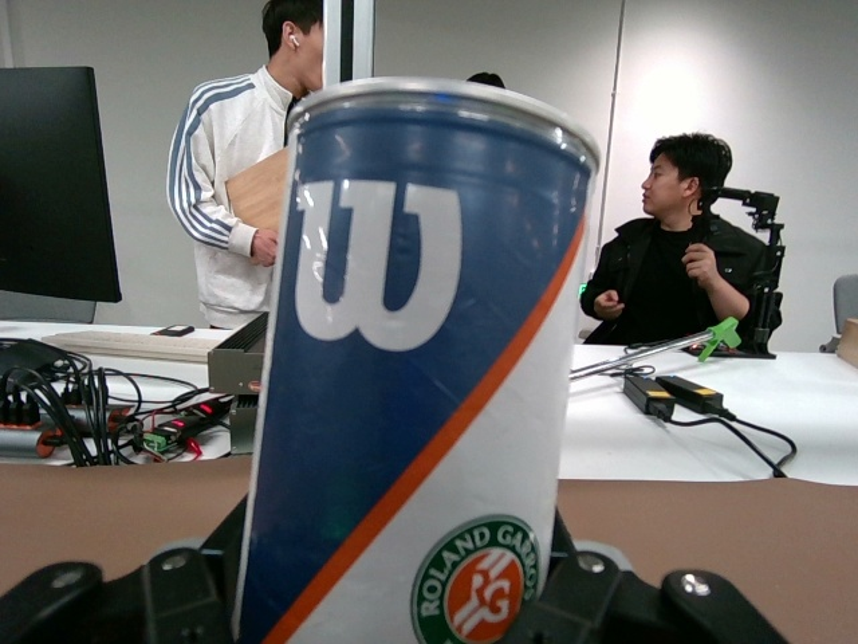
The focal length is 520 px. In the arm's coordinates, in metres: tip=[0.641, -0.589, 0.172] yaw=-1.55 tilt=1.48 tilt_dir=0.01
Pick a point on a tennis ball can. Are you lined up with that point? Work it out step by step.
Tennis ball can: pixel (414, 334)
Going straight down, the gripper lands: below the image
Error right in the image ≈ 0.003 m
Error up in the image ≈ -0.059 m, ignoring height (the point only appears above the landing spot because of the viewpoint)
Image right, in the arm's axes = (cos(yaw), sin(yaw)) = (cos(-1.55), sin(-1.55)) = (0.021, -1.000)
Image up, in the arm's axes = (-sin(yaw), cos(yaw)) = (1.000, 0.021)
Move = error right × image right + error up × image up = 0.003 × (0.021, -1.000) + (-0.059) × (1.000, 0.021) = (-0.059, -0.004) m
Target = tip + move = (0.641, -0.589) + (-0.059, -0.004) = (0.582, -0.593) m
Distance to move = √((-0.059)² + (-0.004)²) = 0.059 m
Lined up (within 0.02 m)? 0.059 ≥ 0.02, so no
